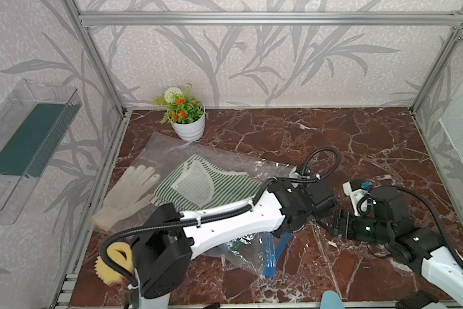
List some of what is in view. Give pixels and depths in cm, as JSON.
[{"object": "white work glove", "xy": [136, 181], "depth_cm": 101.6}]
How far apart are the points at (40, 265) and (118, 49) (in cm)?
69.2
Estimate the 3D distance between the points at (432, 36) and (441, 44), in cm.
5.5
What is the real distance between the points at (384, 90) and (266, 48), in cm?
50.7
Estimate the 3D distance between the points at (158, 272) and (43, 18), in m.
0.777
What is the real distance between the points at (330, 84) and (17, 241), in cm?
107.3
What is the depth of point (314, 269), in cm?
84.9
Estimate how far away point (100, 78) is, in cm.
110.6
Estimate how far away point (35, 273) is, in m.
0.802
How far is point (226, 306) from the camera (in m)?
0.806
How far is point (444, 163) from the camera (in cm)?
110.3
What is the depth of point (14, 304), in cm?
73.6
